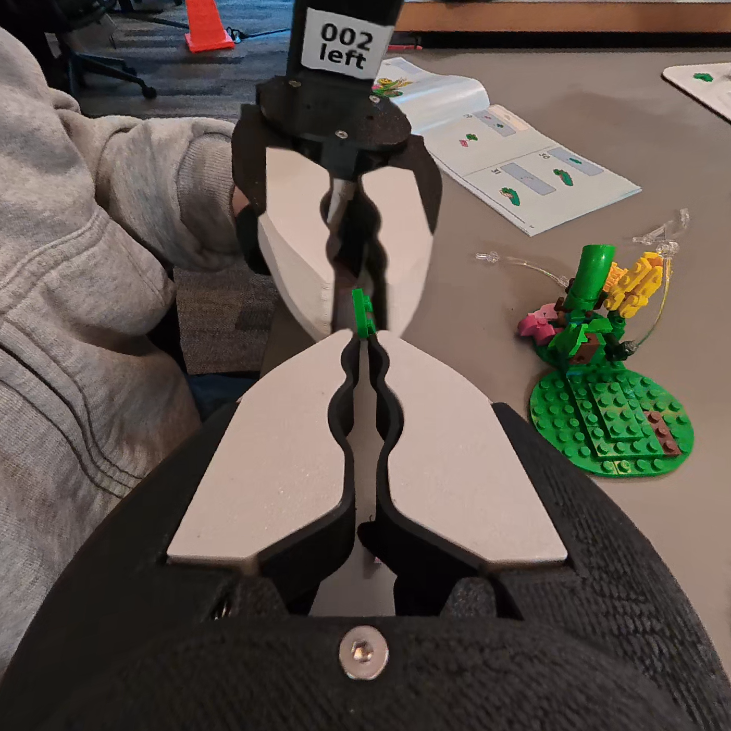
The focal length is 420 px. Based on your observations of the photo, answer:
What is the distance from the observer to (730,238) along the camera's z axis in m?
0.310

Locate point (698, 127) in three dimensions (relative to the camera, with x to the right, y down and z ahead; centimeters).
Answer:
(33.7, -24.1, 42.0)

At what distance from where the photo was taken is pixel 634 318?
10.40 inches

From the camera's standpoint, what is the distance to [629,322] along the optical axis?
262 millimetres

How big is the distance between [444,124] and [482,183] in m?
0.110

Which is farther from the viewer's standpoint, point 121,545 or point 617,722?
point 121,545

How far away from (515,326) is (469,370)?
4.7 centimetres

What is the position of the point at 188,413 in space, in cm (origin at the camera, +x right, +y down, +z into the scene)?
(-12.0, 3.3, 28.8)

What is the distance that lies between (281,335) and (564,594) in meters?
0.222

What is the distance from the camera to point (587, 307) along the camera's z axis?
0.767ft

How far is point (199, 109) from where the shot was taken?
219.6 cm

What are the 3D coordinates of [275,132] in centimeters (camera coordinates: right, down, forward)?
(-4.0, -10.3, 18.5)

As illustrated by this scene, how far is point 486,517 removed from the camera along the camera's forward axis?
2.76 inches

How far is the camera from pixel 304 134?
18.2 centimetres

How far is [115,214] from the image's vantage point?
293mm

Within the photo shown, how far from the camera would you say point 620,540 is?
0.219 ft

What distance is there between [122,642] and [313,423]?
0.047 metres

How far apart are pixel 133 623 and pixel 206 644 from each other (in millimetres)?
13

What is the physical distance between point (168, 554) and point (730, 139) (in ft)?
1.878
